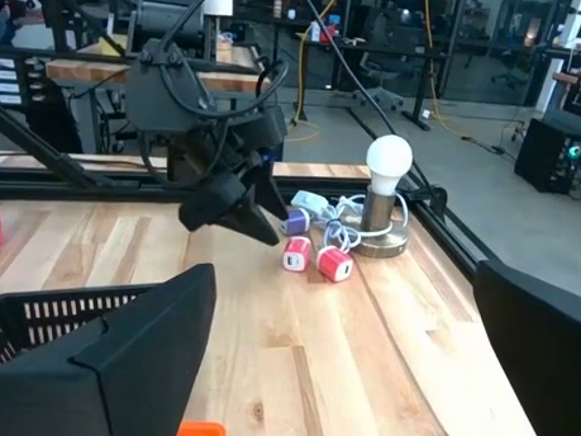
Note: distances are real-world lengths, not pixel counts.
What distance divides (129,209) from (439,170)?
3.236 meters

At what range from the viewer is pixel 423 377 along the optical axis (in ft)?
1.226

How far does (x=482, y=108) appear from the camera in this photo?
4771mm

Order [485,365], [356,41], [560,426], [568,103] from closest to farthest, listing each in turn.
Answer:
[560,426] < [485,365] < [568,103] < [356,41]

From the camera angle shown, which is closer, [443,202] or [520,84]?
[443,202]

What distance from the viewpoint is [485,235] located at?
98.33 inches

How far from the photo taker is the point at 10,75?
1.602m

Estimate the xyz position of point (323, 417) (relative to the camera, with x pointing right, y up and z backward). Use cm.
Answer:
(2.7, -16.0, -33.1)

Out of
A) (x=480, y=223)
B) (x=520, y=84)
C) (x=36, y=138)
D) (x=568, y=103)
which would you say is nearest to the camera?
(x=36, y=138)

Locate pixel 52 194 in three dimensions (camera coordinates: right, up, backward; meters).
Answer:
(-0.343, 0.034, -0.619)

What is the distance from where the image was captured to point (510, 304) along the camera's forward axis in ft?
0.292

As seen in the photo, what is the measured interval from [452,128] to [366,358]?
488.9 centimetres

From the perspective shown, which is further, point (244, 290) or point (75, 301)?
point (244, 290)

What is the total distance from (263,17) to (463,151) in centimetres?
236.8

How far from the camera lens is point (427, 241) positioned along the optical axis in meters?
0.596

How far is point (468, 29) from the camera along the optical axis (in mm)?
4173

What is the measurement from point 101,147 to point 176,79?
152.9 cm

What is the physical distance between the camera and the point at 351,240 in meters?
0.546

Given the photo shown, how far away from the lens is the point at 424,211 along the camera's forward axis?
650mm

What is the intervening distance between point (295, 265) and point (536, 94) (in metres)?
5.190

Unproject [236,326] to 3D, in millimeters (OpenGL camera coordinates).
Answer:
(-53, -107, -416)

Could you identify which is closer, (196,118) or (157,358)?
(157,358)

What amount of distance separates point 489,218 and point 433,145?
1.606m
